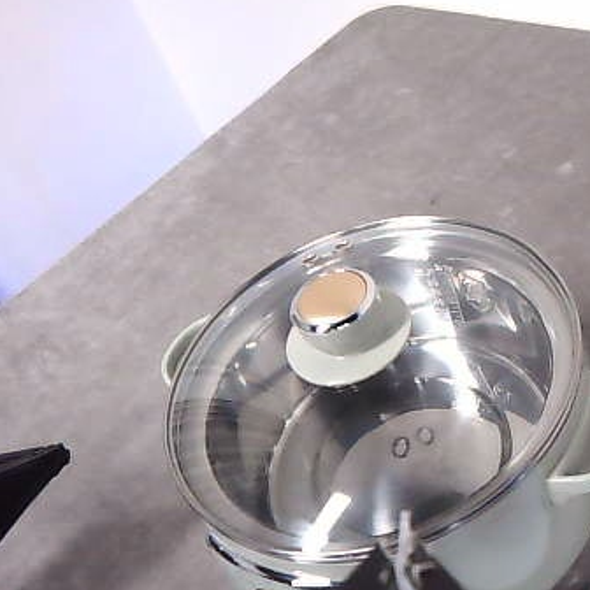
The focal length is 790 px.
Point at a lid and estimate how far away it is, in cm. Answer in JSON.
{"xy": [294, 432], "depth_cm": 53.9}
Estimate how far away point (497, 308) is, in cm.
48.0
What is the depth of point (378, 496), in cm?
53.4
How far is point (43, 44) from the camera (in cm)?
131.9
